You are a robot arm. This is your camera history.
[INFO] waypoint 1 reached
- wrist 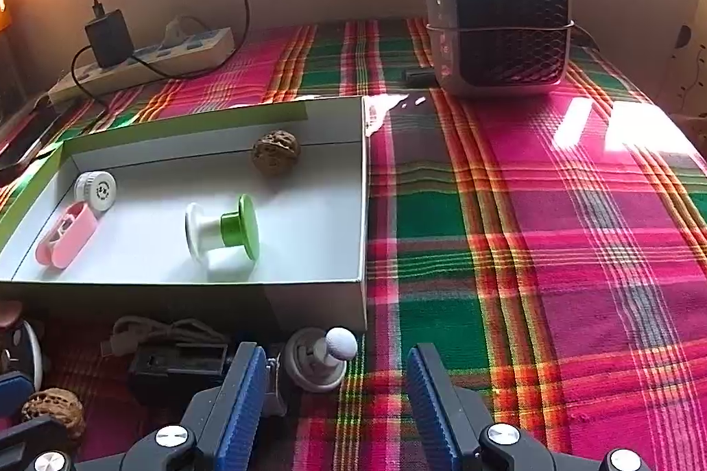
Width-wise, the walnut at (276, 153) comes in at 3.0 centimeters.
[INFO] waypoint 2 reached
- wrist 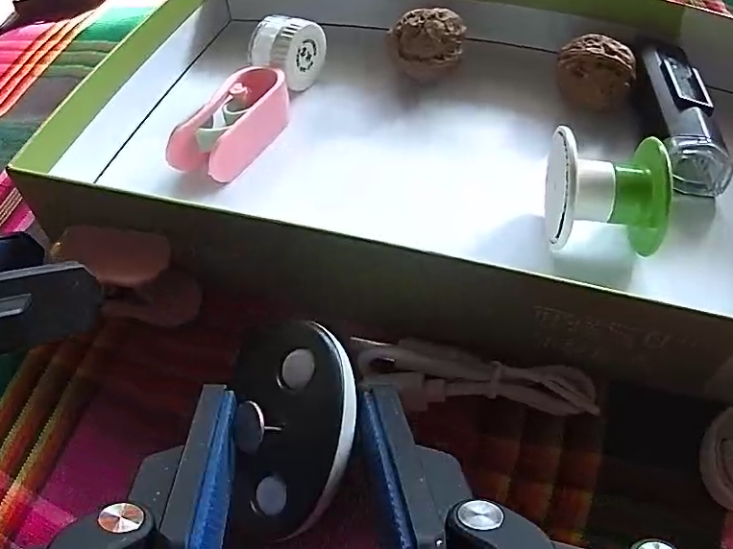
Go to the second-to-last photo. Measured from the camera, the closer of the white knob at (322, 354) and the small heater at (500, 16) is the white knob.
